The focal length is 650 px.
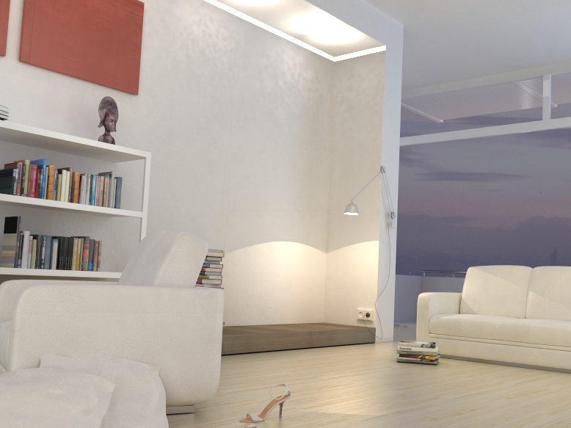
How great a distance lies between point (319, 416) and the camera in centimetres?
304

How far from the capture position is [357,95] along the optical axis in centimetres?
733

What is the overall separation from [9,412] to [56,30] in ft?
11.2

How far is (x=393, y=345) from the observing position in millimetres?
6670

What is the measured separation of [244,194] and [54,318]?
388 cm

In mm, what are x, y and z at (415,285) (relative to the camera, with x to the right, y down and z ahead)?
(2106, 1169, 10485)

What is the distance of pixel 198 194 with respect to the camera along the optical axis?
600 centimetres

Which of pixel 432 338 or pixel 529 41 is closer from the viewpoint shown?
pixel 432 338

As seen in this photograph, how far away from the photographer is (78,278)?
16.6 feet

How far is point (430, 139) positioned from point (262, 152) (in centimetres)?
380

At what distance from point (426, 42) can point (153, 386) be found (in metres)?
6.34

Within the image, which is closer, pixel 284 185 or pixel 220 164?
pixel 220 164

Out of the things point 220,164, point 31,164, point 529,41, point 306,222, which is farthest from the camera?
point 529,41

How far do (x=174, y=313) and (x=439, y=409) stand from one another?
1.48 meters

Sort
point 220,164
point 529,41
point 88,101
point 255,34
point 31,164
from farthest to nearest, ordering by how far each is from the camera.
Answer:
point 529,41 → point 255,34 → point 220,164 → point 88,101 → point 31,164

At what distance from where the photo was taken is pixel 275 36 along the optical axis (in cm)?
685

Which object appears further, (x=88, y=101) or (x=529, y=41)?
(x=529, y=41)

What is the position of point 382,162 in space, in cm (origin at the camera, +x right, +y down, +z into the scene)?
(104, -56, 701)

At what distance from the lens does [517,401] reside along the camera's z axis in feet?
11.9

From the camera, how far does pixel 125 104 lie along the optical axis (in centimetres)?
545

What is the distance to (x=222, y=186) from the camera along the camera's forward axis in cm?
622

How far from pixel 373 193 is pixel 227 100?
1893 mm

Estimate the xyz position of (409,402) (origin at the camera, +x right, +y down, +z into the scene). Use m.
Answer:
(0.67, 1.02, 3.48)
